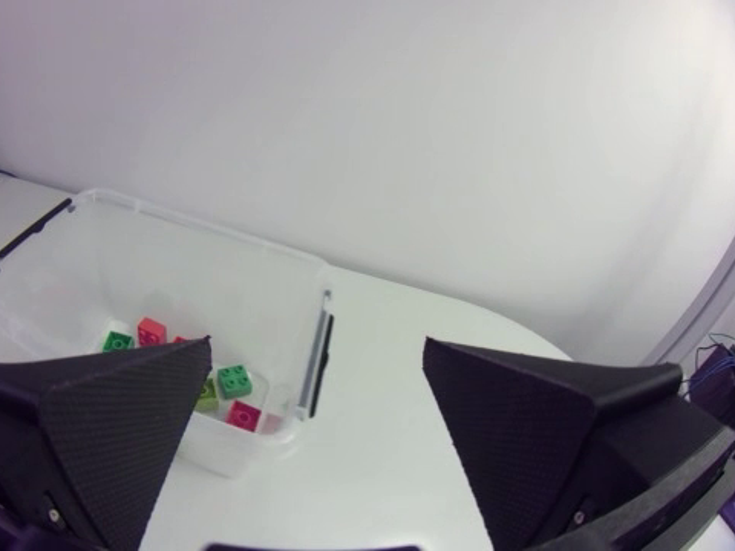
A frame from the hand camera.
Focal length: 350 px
Question: In this photo, does point x=349, y=406 lie less than 95 cm from the point the shot was taken from?
Answer: Yes

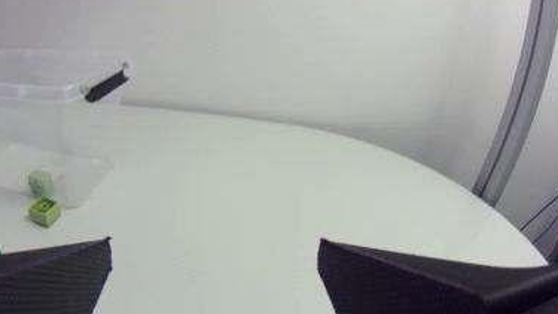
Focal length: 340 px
Question: In this photo, does point x=399, y=200 lie less than 26 cm from the point the shot was taken from?
Answer: No

